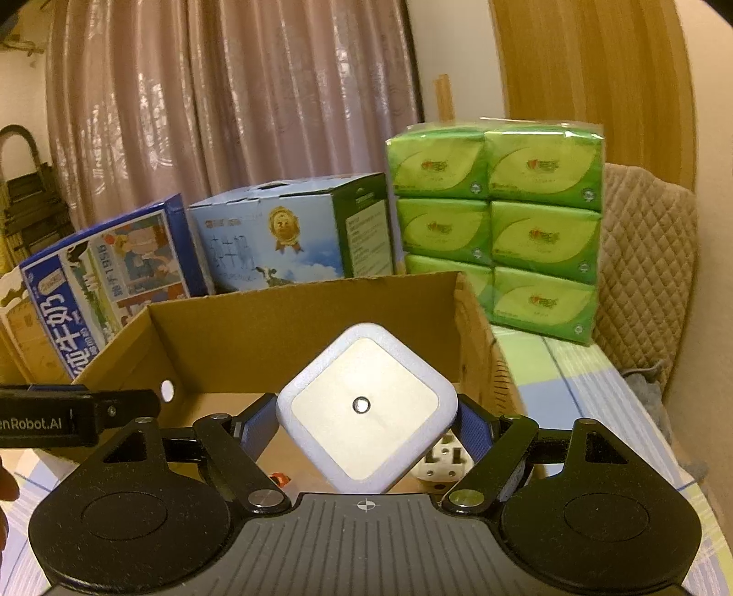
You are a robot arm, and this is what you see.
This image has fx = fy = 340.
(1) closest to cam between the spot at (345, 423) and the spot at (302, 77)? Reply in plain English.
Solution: It's the spot at (345, 423).
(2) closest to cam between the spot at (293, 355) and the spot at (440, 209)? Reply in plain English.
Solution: It's the spot at (293, 355).
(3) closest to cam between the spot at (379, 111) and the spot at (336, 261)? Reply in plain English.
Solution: It's the spot at (336, 261).
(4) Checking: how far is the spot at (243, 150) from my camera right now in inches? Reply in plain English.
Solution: Its depth is about 45.5 inches.
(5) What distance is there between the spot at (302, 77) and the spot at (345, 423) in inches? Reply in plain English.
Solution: Looks like 52.9 inches.
